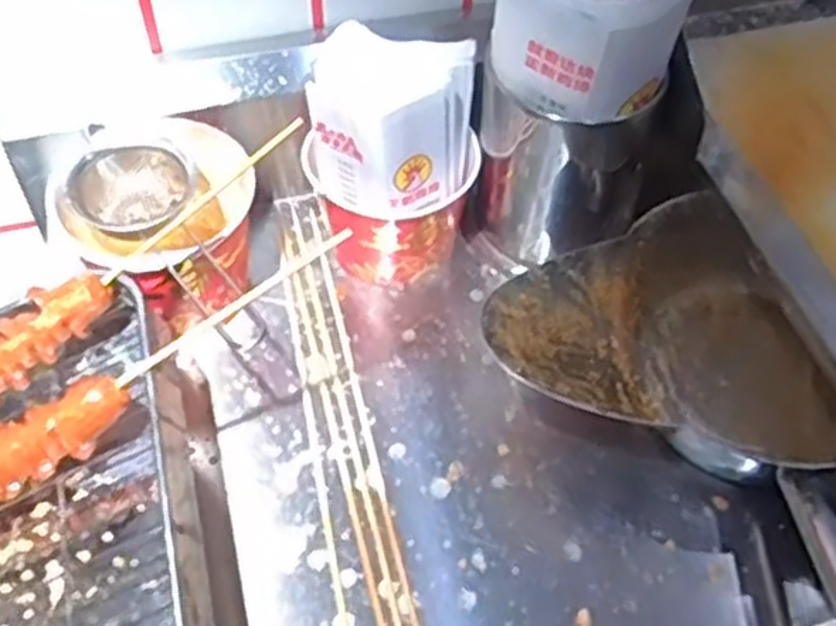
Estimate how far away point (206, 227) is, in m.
0.604
